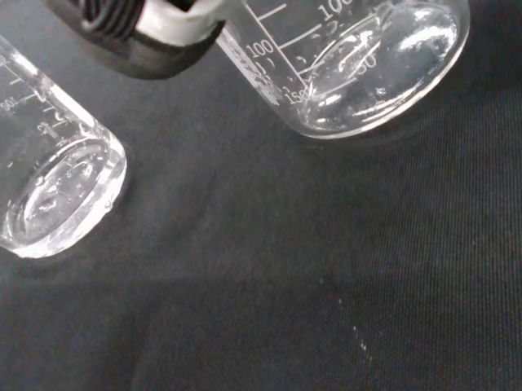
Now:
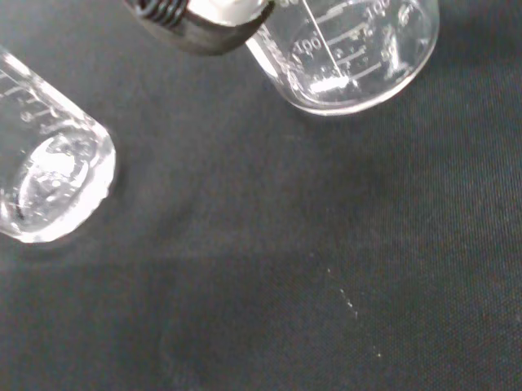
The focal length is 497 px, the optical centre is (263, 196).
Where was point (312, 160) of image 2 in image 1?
[333, 172]
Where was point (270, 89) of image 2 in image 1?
hidden
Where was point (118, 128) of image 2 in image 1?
[135, 142]
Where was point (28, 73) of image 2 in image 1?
[36, 73]
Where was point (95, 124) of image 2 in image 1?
[108, 135]
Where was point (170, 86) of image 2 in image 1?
[192, 99]
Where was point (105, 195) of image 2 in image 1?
[109, 210]
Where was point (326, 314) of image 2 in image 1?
[332, 358]
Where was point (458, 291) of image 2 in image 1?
[510, 336]
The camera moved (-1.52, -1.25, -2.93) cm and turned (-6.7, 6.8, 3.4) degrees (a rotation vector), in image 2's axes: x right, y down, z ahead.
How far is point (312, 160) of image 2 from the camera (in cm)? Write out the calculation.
In image 1: (333, 172)
Lens distortion: small
With the camera's turn undone = (333, 172) rotated by (6.7, -6.8, -3.4) degrees = (271, 111)
Shift in y = 111 − 160 = -49 px
Pixels from centre = 111 − 196 = -85 px
Depth = (focal length × move down − pixels from centre × move ahead) ÷ shift = (497 × (-1.25) − (-85) × (-2.93)) ÷ (-49) = (-621.25 − 249.05) ÷ (-49) = -870.3 ÷ (-49) = 17.8 cm
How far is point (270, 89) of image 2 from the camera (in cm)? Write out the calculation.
In image 1: hidden, so can't triangulate
Depth ≈ 20.3 cm
